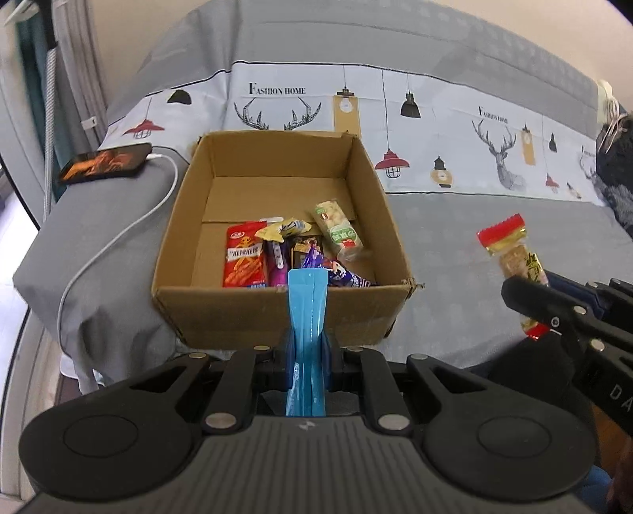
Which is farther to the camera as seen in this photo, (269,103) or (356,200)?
(269,103)

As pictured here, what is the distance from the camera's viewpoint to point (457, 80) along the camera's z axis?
2.002 feet

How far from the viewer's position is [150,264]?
30.4cm

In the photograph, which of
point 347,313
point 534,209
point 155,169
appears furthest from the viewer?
point 534,209

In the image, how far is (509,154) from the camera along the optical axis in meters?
0.673

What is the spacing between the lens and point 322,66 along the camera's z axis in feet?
1.876

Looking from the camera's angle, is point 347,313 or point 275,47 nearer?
point 347,313

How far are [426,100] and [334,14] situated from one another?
32.2 cm

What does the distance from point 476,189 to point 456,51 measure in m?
0.404

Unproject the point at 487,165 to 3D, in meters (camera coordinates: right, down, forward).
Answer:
(0.481, -0.268, 0.660)

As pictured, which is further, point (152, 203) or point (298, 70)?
point (298, 70)

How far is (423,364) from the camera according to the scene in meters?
0.088

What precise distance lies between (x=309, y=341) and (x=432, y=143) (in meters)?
0.657

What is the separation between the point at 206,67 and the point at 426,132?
56.0 centimetres

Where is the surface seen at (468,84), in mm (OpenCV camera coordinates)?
(440, -500, 616)

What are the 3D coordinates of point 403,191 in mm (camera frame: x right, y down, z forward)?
(207, -162, 614)

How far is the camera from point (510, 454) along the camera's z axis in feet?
0.127

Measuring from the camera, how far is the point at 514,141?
67.2cm

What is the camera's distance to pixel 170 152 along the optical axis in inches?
16.29

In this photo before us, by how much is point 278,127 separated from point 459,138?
460 mm

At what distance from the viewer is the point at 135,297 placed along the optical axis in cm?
27.9

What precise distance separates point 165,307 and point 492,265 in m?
0.555

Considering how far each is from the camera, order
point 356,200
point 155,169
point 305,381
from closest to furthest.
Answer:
1. point 305,381
2. point 155,169
3. point 356,200
